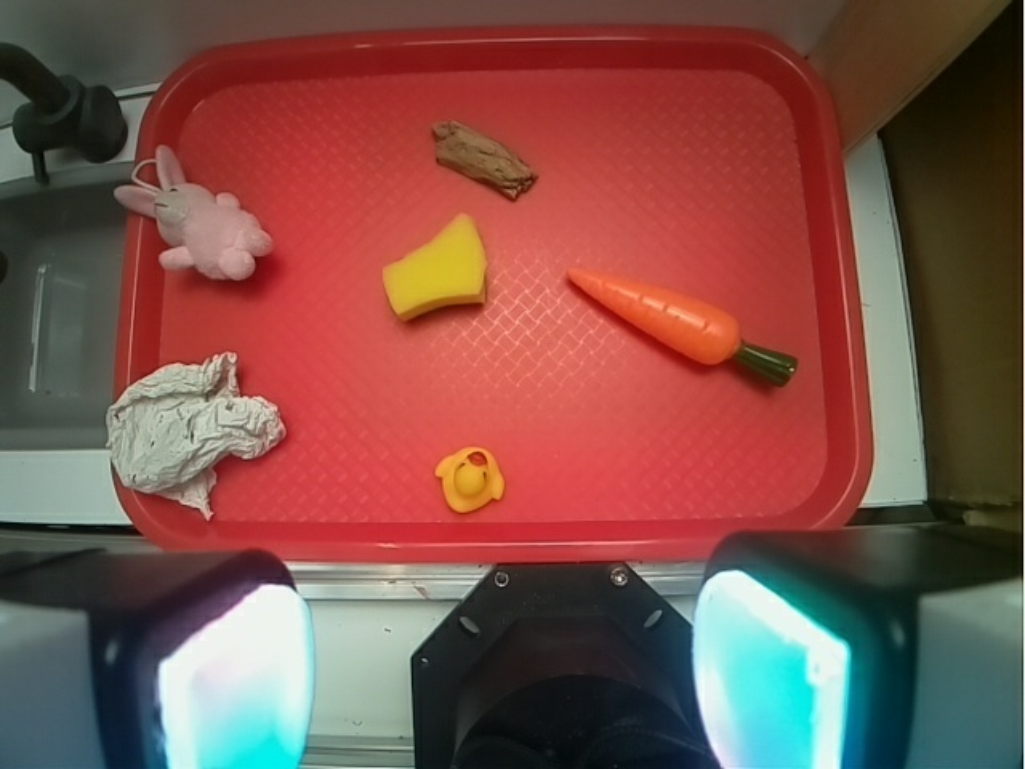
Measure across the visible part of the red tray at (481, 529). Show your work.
Real span ≈ 45.7 cm
Opposite edges: (123, 299), (857, 291)
Apparent span = √((857 - 123)² + (299 - 291)²) = 734 px
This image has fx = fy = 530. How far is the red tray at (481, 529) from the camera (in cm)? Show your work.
Distance = focal length · real span / apparent span = 530 · 45.7 / 734 = 33.0 cm
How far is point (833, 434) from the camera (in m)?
0.310
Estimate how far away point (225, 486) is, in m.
0.323
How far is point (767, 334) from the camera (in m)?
0.321
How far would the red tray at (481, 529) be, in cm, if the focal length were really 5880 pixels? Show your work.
Distance = focal length · real span / apparent span = 5880 · 45.7 / 734 = 366.1 cm
